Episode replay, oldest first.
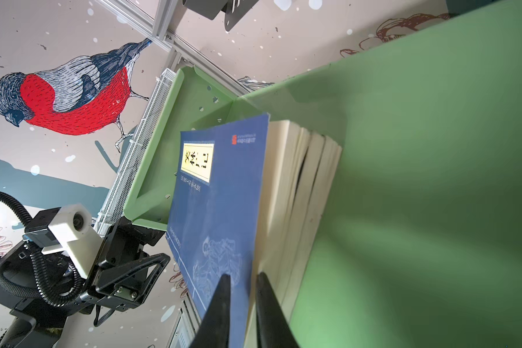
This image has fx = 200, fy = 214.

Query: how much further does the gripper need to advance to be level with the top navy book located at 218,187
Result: 0.055 m.
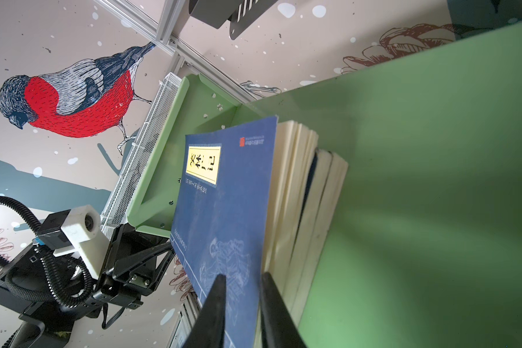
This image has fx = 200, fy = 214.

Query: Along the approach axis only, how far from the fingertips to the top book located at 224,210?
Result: 0.051 m.
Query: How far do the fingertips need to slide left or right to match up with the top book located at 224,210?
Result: Left 0.011 m.
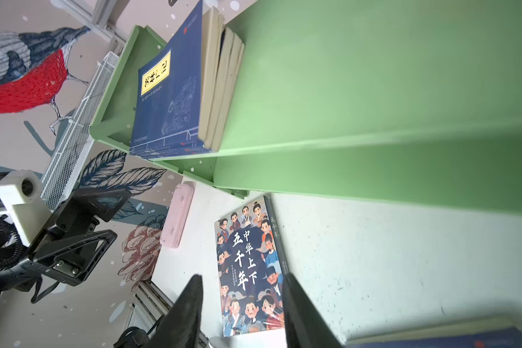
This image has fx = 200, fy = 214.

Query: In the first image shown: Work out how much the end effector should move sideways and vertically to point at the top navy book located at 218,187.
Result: Left 0.015 m and up 0.017 m.
